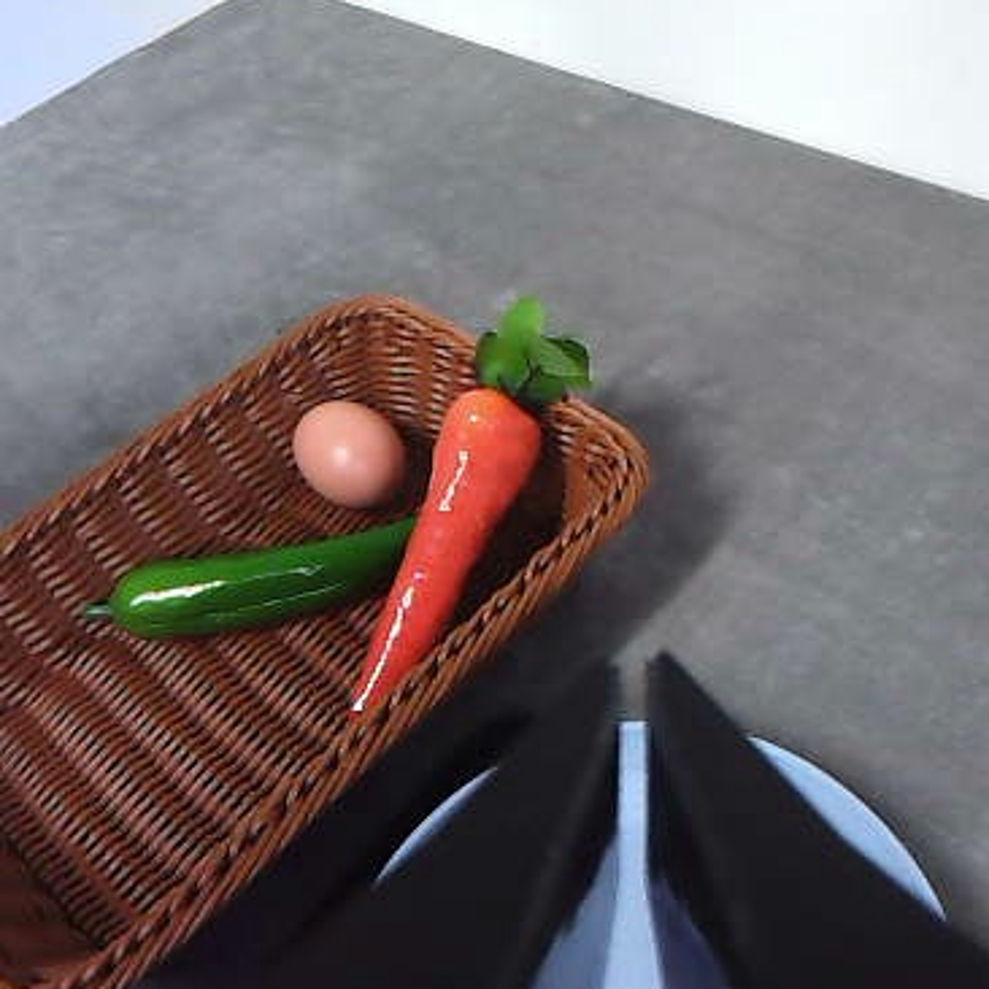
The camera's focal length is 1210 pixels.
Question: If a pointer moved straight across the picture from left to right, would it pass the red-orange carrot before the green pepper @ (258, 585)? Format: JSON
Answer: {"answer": "no"}

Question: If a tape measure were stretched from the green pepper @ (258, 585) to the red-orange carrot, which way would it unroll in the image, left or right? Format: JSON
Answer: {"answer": "right"}

